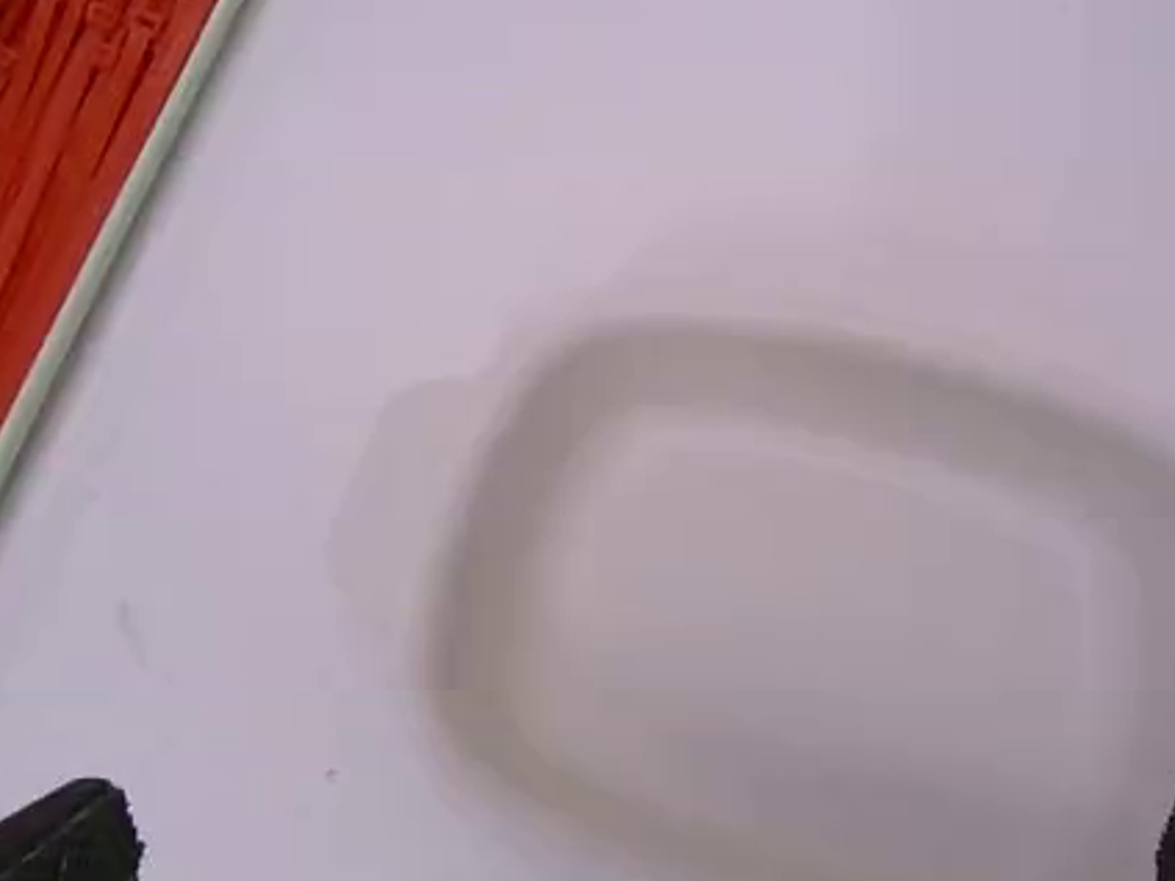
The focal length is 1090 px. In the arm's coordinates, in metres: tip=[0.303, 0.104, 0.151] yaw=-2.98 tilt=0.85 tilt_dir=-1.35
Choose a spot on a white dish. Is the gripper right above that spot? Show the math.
White dish: pixel (838, 588)
Spot straight below the gripper: (708, 869)
Error right in the image ≈ 0.036 m
Error up in the image ≈ 0.069 m
Image right, in the arm's axes = (cos(yaw), sin(yaw)) = (cos(-2.98), sin(-2.98)) = (-0.987, -0.161)
Image up, in the arm's axes = (-sin(yaw), cos(yaw)) = (0.161, -0.987)
Move = error right · image right + error up · image up = 0.036 · (-0.987, -0.161) + 0.069 · (0.161, -0.987) = (-0.024, -0.074) m
Goal = tip + move = (0.303, 0.104) + (-0.024, -0.074) = (0.279, 0.030) m
Length of the move = √((-0.024)² + (-0.074)²) = 0.078 m
Lined up (within 0.02 m)? 0.078 ≥ 0.02, so no
